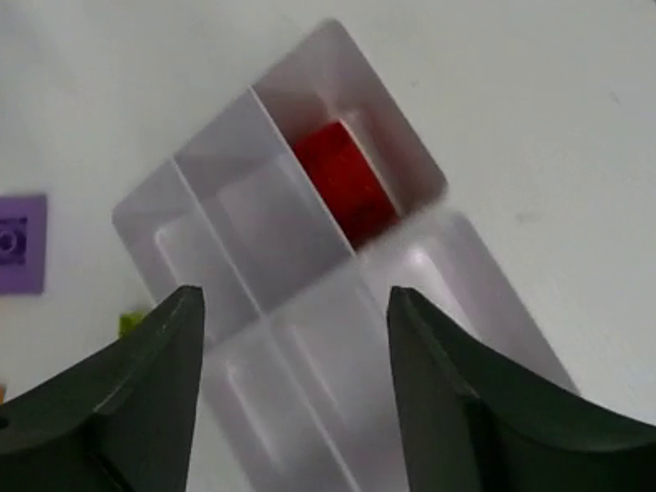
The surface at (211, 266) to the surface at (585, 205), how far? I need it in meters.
roughly 0.227 meters
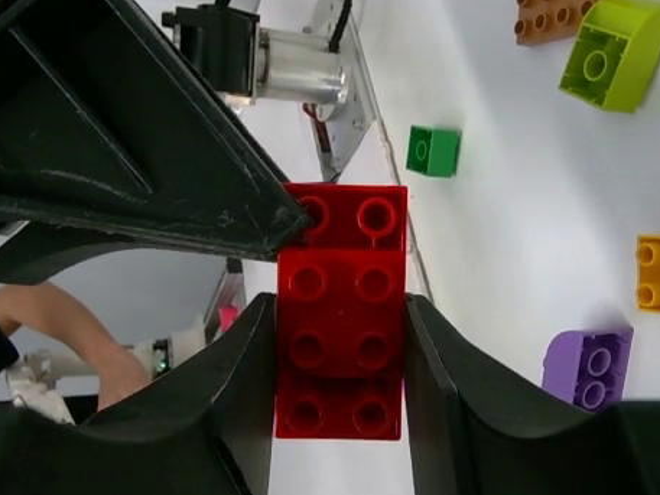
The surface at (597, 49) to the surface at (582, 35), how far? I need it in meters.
roughly 0.009 meters
